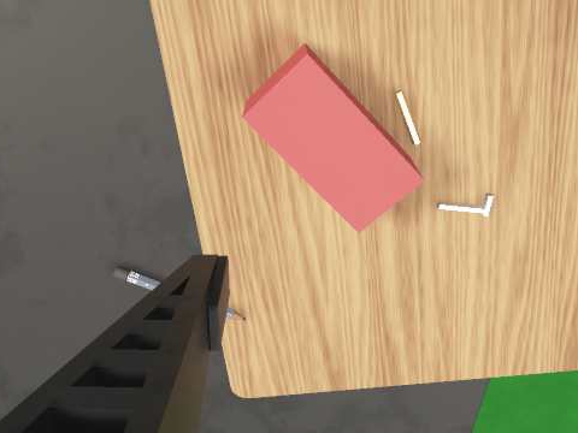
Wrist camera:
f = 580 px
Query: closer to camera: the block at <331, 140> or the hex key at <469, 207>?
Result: The block
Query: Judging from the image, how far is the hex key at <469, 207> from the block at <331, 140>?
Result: Around 0.128 meters
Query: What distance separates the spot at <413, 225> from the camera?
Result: Around 0.438 meters
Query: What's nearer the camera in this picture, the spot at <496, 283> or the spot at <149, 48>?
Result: The spot at <149, 48>
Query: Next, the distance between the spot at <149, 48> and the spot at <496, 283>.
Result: Around 0.310 meters
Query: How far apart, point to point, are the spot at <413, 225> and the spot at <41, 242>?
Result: Around 0.285 meters
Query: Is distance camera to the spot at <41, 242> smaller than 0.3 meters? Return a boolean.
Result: False
